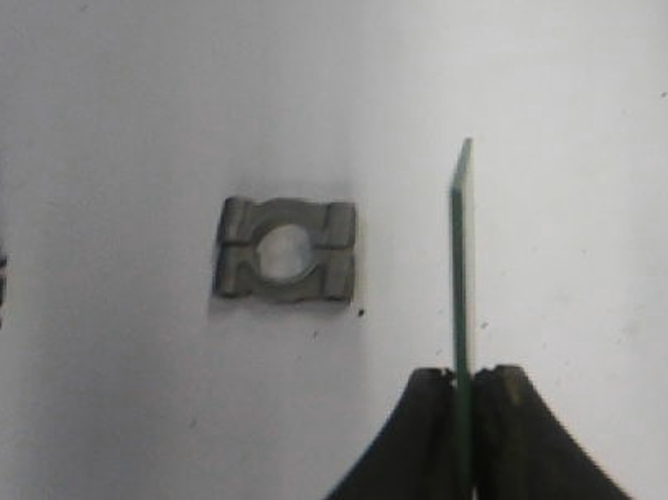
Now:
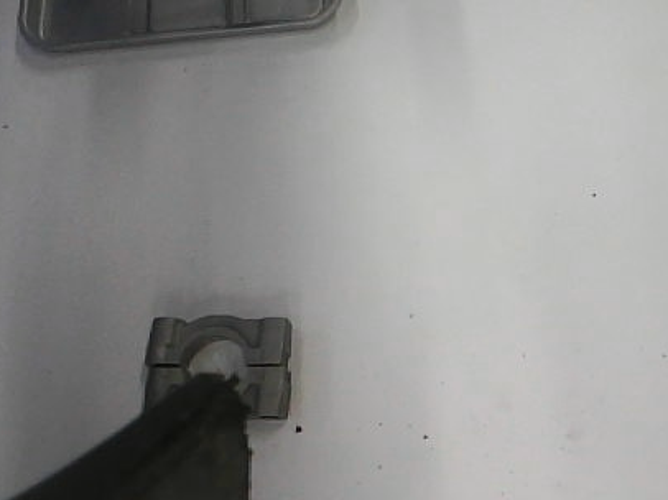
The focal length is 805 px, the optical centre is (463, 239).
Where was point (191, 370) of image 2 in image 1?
[260, 251]
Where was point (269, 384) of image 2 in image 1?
[334, 266]
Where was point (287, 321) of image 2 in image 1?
[353, 206]
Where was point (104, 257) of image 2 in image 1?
[178, 137]
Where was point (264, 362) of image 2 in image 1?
[330, 245]
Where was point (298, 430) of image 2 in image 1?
[361, 313]
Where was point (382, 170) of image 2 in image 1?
[451, 66]
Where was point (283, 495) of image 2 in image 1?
[346, 371]
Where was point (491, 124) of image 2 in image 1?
[562, 25]
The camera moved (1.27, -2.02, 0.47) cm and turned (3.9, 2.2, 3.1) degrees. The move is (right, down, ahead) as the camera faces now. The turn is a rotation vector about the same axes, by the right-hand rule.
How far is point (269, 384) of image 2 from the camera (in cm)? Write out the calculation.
In image 1: (334, 266)
Lens distortion: small
Without the rotation = (334, 266) rotated by (-3.9, -2.2, -3.1) degrees = (305, 329)
Disparity in y = 329 - 384 = -55 px
Pixels from centre = 329 - 239 = 90 px
Depth = (focal length * move down - pixels from centre * move ahead) / disparity = (805 * (-2.02) - 90 * 0.47) / (-55) = (-1626.1 - 42.3) / (-55) = -1668.4 / (-55) = 30.3 cm
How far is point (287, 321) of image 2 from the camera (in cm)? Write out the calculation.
In image 1: (353, 206)
Lens distortion: small
Without the rotation = (353, 206) rotated by (-3.9, -2.2, -3.1) degrees = (321, 268)
Disparity in y = 268 - 321 = -53 px
Pixels from centre = 268 - 239 = 29 px
Depth = (focal length * move down - pixels from centre * move ahead) / disparity = (805 * (-2.02) - 29 * 0.47) / (-53) = (-1626.1 - 13.63) / (-53) = -1639.73 / (-53) = 30.9 cm
